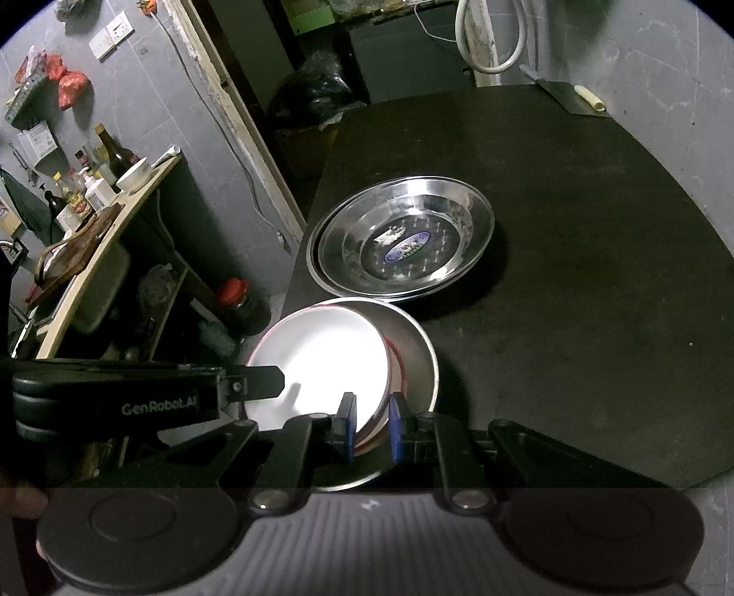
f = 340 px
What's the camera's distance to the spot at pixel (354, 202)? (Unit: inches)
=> 13.4 inches
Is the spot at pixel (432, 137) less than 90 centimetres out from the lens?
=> yes
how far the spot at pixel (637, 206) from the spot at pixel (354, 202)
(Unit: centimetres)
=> 31.6 centimetres
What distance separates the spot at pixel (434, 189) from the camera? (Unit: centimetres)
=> 32.0 centimetres
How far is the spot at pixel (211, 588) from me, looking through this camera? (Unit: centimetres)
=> 3.1 centimetres
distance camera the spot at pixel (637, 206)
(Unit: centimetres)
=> 27.0 centimetres
